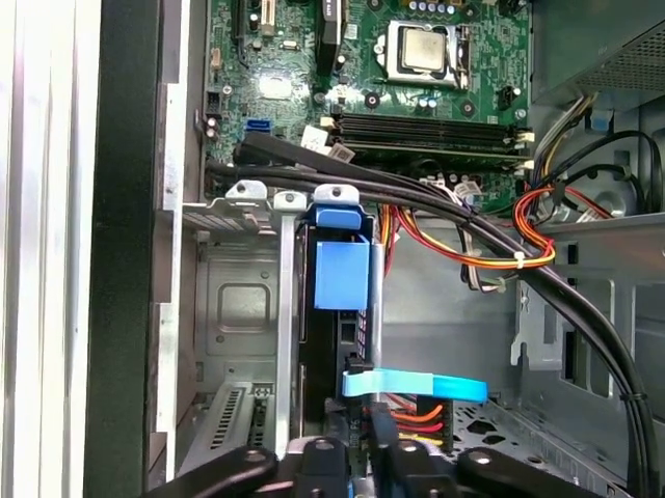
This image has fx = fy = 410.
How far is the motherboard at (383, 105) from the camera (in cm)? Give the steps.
Real size ≈ 24.6 cm
Opposite edges: (204, 105), (527, 105)
Apparent size = 527 - 204 = 323 px
Distance = focal length × real size / apparent size = 410 × 24.6 / 323 = 31.2 cm
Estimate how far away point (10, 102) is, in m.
0.292
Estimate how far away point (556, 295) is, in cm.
22.9
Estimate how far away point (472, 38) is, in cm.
31.5
